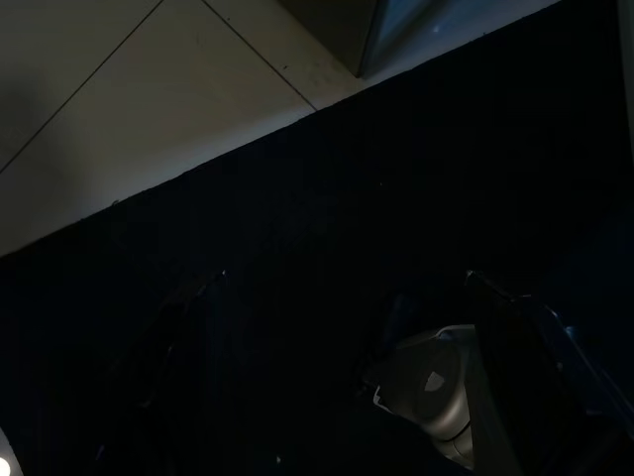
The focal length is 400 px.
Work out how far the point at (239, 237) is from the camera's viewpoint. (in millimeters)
683 mm.

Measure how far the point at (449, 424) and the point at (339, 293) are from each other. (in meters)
0.376 m.

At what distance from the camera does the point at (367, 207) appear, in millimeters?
675 mm.

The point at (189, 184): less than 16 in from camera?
No.

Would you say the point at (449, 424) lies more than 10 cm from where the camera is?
Yes.

